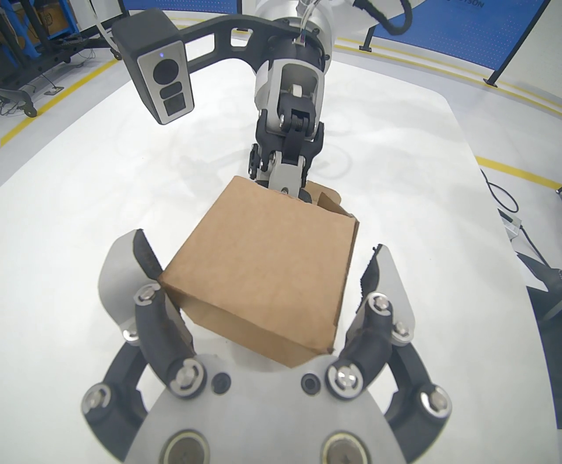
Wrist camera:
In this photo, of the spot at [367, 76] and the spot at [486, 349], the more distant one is the spot at [367, 76].
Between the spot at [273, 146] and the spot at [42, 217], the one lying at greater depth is the spot at [42, 217].
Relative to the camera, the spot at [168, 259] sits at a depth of 185 millimeters.
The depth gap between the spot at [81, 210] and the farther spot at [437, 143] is 134 millimeters.
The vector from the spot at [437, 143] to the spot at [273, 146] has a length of 351 millimeters.
